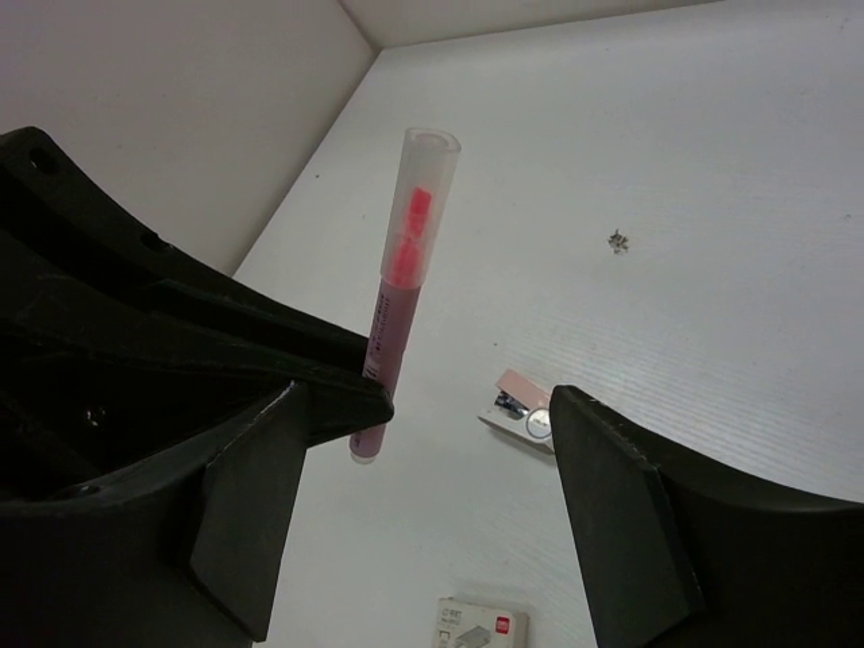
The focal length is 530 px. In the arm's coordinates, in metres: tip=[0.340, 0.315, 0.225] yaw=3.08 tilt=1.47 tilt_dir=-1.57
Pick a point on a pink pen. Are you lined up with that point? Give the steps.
Pink pen: pixel (429, 151)
Going straight down, the gripper lands at: (629, 544)
Gap right in the picture ~ 0.031 m (measured parallel to the ground, though from here the point appears left of the landing spot)
Gap up in the picture ~ 0.031 m
Picture right, in the arm's axes = (cos(yaw), sin(yaw)) = (cos(3.08), sin(3.08)) = (-0.998, 0.062)
Picture up, in the arm's axes = (-sin(yaw), cos(yaw)) = (-0.062, -0.998)
Move = gap right * picture right + gap up * picture up = 0.031 * (-0.998, 0.062) + 0.031 * (-0.062, -0.998) = (-0.033, -0.029) m
New position = tip + move = (0.340, 0.315) + (-0.033, -0.029) = (0.307, 0.286) m
Distance to move = sqrt((-0.033)**2 + (-0.029)**2) = 0.044 m
Lined up (within 0.02 m)? 0.044 >= 0.02, so no
